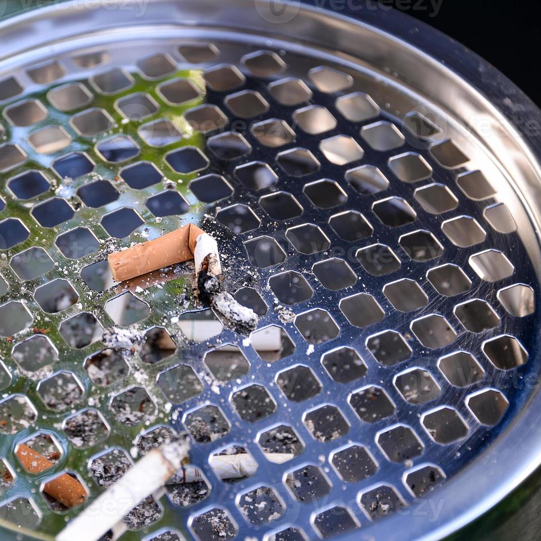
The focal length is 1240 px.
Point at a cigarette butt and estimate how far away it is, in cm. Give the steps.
Pixel: (216, 328)
Endpoints: (159, 340), (281, 339)
Span in pixels = sqrt((281 - 159)^2 + (340 - 339)^2) = 122 px
Physical span: about 2.9 cm
Distance from the camera = focal length * physical span / span in pixels = 1240 * 2.9 / 122 = 29.5 cm
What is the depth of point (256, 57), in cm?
35.3
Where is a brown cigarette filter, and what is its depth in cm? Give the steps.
Pixel: (154, 253)
Endpoints: (110, 271), (203, 232)
Span in pixels = sqrt((203 - 110)^2 + (271 - 232)^2) = 101 px
Physical span: about 2.4 cm
Distance from the camera = focal length * physical span / span in pixels = 1240 * 2.4 / 101 = 29.5 cm
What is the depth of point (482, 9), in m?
0.36
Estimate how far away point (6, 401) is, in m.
0.28
